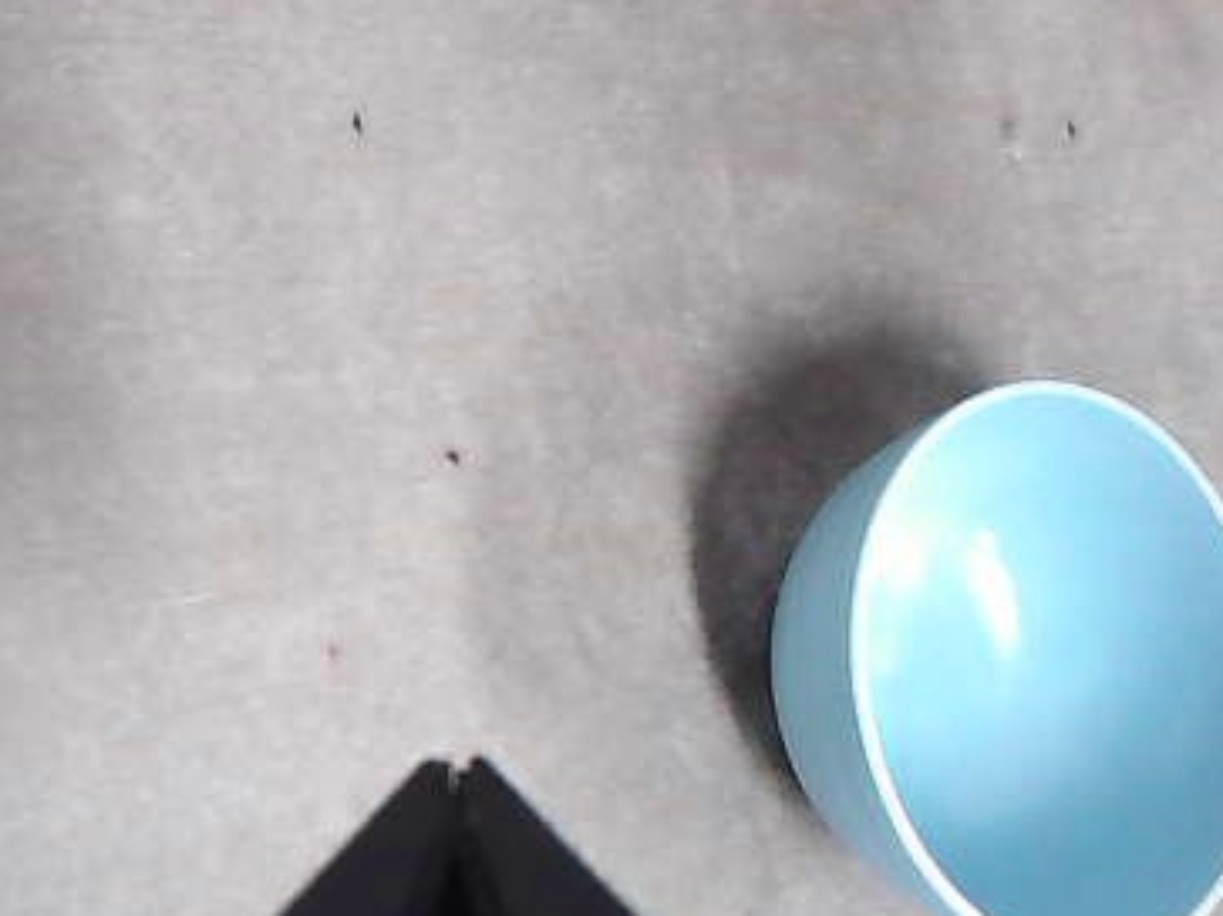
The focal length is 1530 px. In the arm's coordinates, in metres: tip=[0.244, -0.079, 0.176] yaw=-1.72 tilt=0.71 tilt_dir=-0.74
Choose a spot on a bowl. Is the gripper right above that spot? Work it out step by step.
Bowl: pixel (1032, 668)
Where the gripper would land: (47, 853)
Gap right in the image: about 0.236 m
Gap up in the image: about 0.040 m
Image right, in the arm's axes = (cos(yaw), sin(yaw)) = (cos(-1.72), sin(-1.72)) = (-0.149, -0.989)
Image up, in the arm's axes = (-sin(yaw), cos(yaw)) = (0.989, -0.149)
Move = gap right * image right + gap up * image up = 0.236 * (-0.149, -0.989) + 0.040 * (0.989, -0.149) = (0.004, -0.239) m
New position = tip + move = (0.244, -0.079) + (0.004, -0.239) = (0.248, -0.318) m
Distance to move = sqrt(0.004^2 + (-0.239)^2) = 0.239 m
Lined up (within 0.02 m)? 0.239 >= 0.02, so no
